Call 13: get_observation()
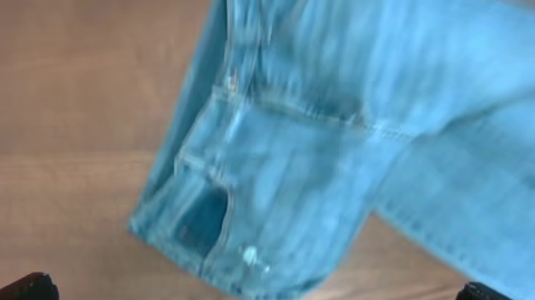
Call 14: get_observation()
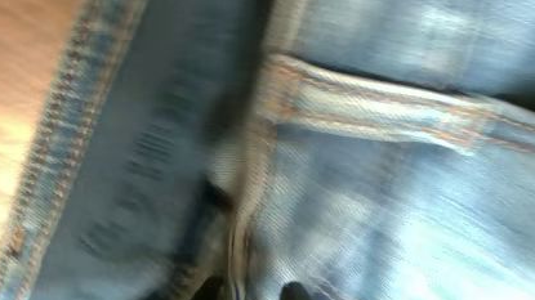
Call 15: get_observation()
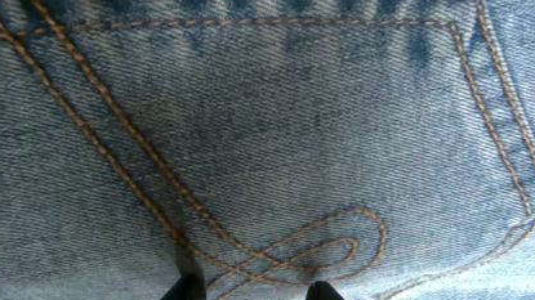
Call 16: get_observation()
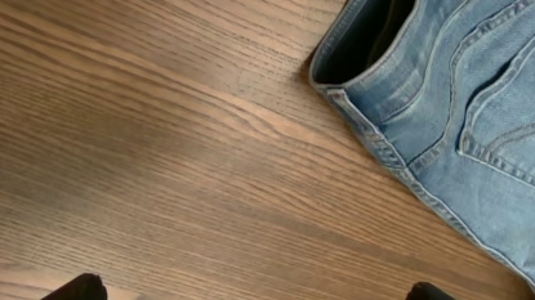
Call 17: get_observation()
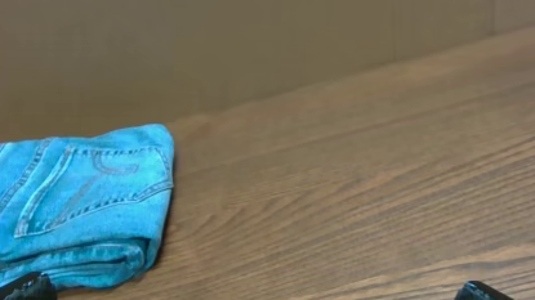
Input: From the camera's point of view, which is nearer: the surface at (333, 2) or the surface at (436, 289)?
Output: The surface at (436, 289).
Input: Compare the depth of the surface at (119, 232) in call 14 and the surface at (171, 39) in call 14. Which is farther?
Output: The surface at (119, 232) in call 14.
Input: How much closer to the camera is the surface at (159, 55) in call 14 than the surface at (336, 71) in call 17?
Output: 0.519 metres.
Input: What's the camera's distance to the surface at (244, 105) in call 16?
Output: About 0.296 metres.
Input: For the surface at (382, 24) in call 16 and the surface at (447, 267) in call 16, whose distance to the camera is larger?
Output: The surface at (447, 267) in call 16.
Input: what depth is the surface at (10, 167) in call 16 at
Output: About 0.269 metres.
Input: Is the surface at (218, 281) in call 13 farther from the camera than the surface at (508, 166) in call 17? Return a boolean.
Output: True
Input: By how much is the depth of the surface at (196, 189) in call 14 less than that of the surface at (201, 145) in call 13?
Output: 0.356 metres.
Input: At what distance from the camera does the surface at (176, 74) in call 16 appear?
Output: About 0.280 metres.
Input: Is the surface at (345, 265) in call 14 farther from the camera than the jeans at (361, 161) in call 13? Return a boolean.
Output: False
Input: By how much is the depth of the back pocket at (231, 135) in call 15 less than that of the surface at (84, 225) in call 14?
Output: 0.029 metres.
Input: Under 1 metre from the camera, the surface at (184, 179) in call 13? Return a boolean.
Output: True
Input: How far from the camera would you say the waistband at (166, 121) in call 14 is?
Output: About 0.099 metres.
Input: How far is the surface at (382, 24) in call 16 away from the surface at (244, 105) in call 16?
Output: About 0.116 metres.
